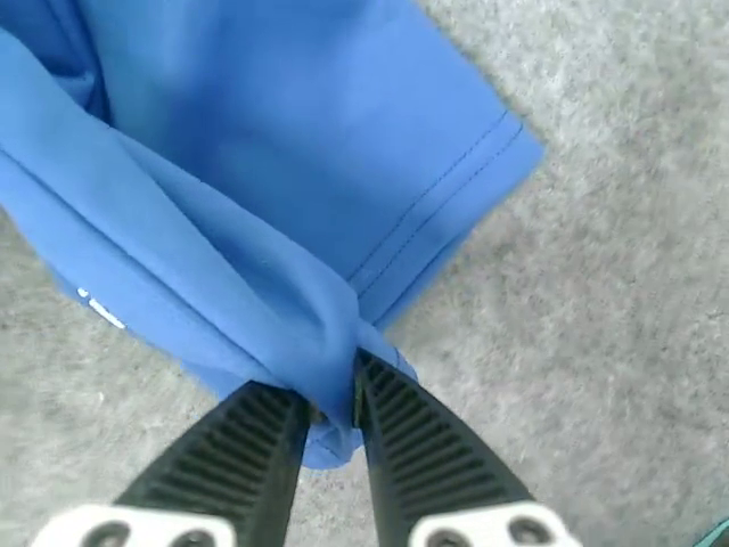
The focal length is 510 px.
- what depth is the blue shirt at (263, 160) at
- 16.7 cm
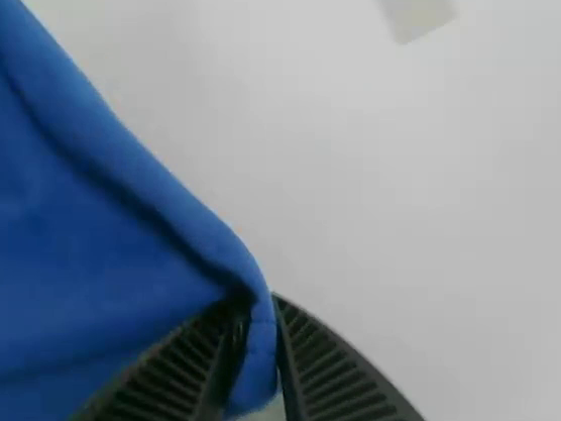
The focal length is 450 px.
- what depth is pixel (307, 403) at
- 8.7 cm
